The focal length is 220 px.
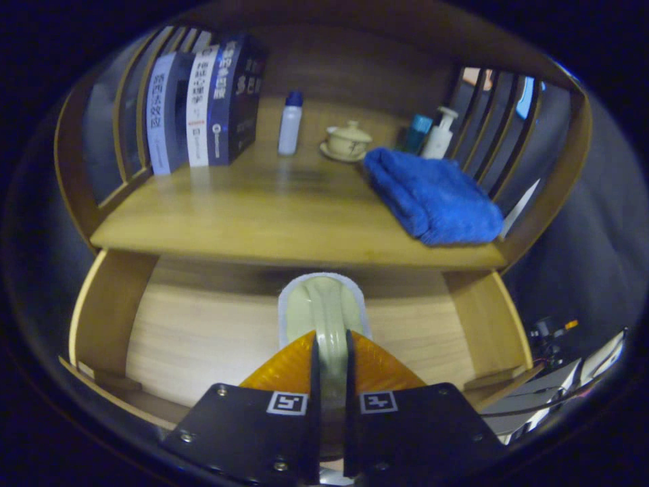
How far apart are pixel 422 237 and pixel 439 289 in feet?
0.55

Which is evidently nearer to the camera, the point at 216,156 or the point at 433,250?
the point at 433,250

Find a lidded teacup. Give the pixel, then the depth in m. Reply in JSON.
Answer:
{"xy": [347, 141], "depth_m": 0.321}

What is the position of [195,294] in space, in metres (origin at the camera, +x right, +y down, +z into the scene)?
(-0.179, 0.078, 0.261)

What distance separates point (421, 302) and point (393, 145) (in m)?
0.39

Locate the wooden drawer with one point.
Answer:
(101, 305)

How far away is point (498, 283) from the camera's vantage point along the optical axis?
0.23 meters

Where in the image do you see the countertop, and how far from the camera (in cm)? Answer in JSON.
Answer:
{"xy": [249, 216], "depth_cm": 21.7}

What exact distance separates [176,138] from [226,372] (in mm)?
370

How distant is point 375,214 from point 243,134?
0.914 feet

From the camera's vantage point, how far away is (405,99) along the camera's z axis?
34.9cm

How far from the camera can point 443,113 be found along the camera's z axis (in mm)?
309

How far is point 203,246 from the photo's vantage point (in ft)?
0.58

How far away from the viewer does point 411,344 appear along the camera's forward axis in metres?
0.25

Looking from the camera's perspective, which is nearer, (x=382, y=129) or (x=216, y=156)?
(x=216, y=156)

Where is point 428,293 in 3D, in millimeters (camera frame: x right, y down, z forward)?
(167, 92, 319)

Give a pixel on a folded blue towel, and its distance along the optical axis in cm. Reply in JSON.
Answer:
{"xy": [432, 196], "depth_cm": 20.8}

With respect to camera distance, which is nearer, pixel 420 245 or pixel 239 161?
pixel 420 245

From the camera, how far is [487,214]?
22.0 cm

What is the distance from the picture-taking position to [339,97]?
0.35 meters

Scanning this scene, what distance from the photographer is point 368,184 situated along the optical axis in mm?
311

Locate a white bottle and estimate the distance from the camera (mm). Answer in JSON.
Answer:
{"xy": [290, 124], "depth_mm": 305}

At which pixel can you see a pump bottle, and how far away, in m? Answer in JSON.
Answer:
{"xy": [441, 134], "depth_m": 0.332}
